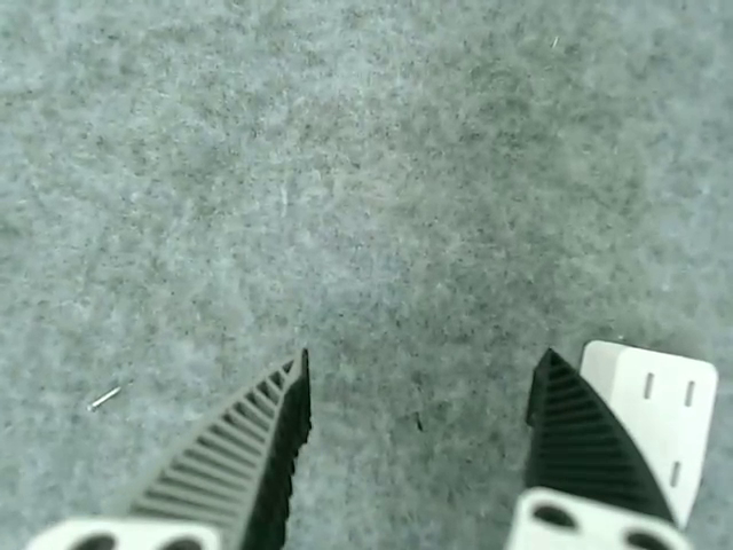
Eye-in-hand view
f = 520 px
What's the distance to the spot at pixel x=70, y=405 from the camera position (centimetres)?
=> 12.5cm
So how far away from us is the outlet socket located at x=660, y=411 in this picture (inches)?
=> 4.9in
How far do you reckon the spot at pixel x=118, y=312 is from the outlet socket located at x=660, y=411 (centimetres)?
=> 13.2cm
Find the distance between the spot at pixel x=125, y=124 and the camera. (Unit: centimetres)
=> 13.0cm
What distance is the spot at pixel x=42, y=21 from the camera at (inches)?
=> 5.1in
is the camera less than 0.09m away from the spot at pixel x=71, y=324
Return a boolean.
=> false
